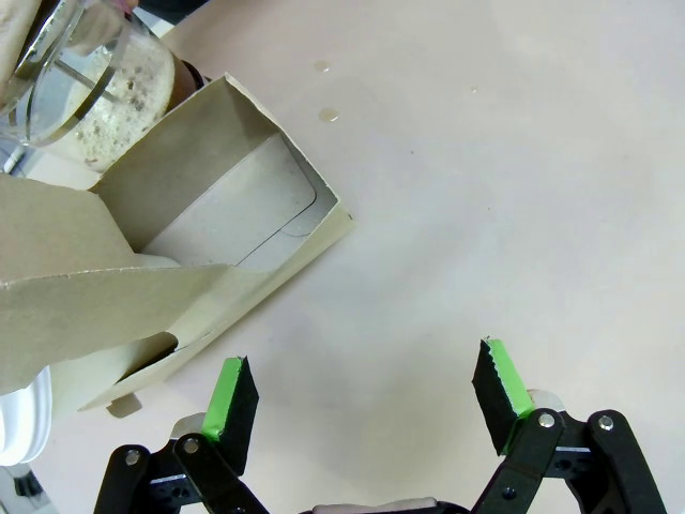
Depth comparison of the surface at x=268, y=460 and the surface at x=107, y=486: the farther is the surface at x=268, y=460.
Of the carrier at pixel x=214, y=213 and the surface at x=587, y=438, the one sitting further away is the carrier at pixel x=214, y=213.
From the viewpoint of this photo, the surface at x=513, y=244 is 9 inches away.
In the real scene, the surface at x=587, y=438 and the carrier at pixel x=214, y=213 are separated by 10 inches, point to point.
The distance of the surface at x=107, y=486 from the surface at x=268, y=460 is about 7 inches.
